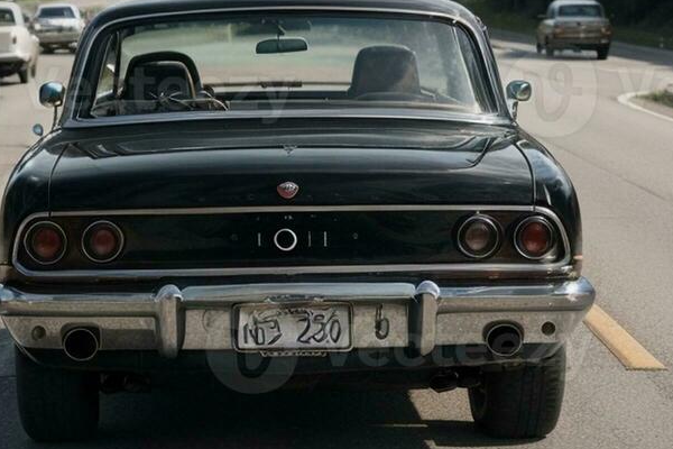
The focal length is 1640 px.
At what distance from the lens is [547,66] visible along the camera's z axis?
1551 inches

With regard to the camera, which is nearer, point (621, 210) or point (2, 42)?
point (621, 210)

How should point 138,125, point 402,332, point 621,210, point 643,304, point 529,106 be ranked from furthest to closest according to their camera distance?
point 529,106 > point 621,210 > point 643,304 > point 138,125 > point 402,332

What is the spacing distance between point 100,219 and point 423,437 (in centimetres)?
156

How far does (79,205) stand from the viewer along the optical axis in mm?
5460

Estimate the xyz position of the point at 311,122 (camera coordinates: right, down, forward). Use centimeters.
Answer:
(-10, -39, 621)

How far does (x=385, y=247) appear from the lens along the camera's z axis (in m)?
5.46

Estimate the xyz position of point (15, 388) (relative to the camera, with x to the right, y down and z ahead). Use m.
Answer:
(-1.36, 0.69, 6.98)

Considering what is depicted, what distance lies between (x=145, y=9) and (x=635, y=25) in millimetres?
73613

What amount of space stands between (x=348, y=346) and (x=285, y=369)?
243mm

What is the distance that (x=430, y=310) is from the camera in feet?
17.5

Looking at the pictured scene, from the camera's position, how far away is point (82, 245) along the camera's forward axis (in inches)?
216

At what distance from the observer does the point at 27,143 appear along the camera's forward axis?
61.4 ft

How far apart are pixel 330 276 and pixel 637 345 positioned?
289cm

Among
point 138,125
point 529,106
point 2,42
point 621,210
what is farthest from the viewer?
point 2,42

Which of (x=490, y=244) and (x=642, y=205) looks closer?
(x=490, y=244)

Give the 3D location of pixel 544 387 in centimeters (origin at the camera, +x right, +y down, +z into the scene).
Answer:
(75, 58, 594)

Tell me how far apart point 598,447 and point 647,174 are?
9956mm

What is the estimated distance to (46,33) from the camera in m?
49.1

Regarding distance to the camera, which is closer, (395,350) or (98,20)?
(395,350)

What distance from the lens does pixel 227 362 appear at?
5.41 metres

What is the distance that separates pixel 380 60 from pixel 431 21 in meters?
0.30

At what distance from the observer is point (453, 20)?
22.2 ft
